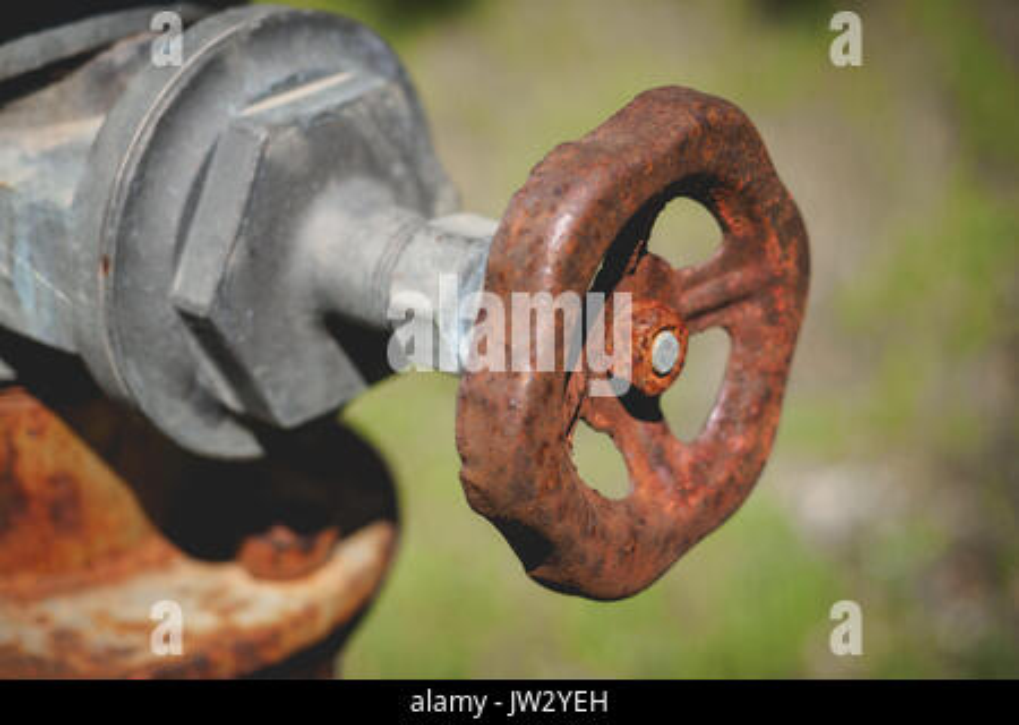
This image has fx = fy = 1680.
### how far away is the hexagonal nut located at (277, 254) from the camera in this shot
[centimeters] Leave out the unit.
24.1

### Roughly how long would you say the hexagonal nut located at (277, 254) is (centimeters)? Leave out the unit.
5.1

